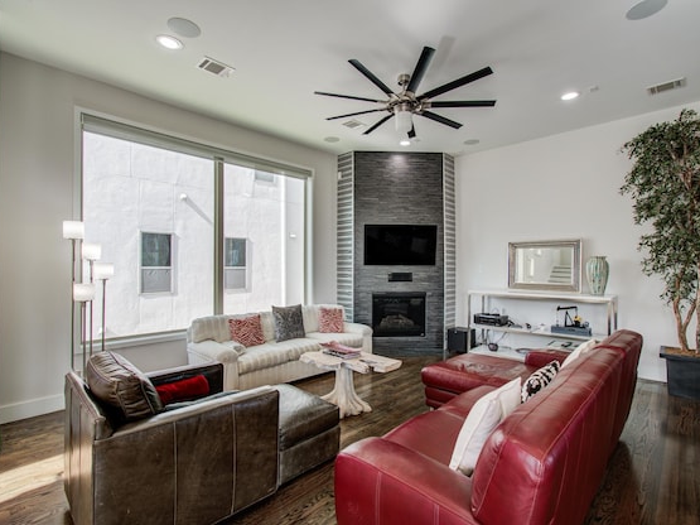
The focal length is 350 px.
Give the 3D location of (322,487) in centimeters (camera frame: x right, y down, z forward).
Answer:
(-17, 137, 212)

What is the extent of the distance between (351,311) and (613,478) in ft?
12.4

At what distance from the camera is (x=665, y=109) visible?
3.93 m

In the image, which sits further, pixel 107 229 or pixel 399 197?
pixel 399 197

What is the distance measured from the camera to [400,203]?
18.2 feet

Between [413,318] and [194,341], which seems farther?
[413,318]

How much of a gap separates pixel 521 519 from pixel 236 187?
15.0ft

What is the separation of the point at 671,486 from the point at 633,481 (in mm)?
199

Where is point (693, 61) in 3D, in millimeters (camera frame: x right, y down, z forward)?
(3023, -1772, 2983)

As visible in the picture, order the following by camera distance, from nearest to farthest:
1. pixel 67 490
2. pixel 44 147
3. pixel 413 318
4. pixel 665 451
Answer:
pixel 67 490, pixel 665 451, pixel 44 147, pixel 413 318

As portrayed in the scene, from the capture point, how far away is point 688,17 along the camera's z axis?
7.96 ft

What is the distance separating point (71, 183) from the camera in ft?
11.2

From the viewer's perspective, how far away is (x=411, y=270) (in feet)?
18.1

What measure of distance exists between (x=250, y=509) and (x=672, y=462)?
2803mm

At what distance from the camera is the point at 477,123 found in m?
4.38

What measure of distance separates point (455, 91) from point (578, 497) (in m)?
3.53

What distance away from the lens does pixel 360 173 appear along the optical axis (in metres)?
5.55

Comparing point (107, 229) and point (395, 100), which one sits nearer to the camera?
point (395, 100)

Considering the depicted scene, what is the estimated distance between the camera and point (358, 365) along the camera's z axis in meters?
2.98

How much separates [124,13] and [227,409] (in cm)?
283

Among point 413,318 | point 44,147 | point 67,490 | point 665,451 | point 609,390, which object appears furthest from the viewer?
point 413,318

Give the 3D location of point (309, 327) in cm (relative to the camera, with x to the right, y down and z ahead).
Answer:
(-55, 89, 478)

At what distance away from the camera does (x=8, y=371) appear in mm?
3078
